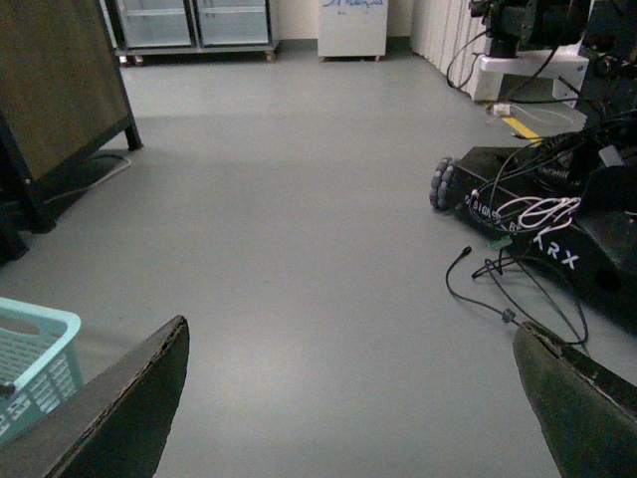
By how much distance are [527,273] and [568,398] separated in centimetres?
95.9

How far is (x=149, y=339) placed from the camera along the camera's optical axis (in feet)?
0.288

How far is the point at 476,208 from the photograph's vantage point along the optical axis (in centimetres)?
101.5

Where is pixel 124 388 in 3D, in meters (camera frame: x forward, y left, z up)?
(0.072, 0.036, -0.027)

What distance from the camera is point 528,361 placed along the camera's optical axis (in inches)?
3.70

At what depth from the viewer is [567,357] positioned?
0.083 meters

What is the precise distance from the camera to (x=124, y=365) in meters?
0.078

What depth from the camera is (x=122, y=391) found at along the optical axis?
0.072 m

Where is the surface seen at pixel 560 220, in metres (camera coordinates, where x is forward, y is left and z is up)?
(0.816, -0.502, 0.048)

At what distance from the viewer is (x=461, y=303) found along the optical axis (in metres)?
0.850

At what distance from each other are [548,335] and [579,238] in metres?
0.817

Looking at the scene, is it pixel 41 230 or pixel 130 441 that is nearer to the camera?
pixel 130 441

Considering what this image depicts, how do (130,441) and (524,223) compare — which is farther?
(524,223)

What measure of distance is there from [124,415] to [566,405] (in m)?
0.087

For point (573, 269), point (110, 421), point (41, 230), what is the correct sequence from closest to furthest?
point (110, 421) < point (573, 269) < point (41, 230)

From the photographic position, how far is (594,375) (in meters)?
0.077

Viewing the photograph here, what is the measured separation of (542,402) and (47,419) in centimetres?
9.9

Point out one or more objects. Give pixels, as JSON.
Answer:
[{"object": "grey floor", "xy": [299, 249]}, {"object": "white cabinet", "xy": [350, 28]}]
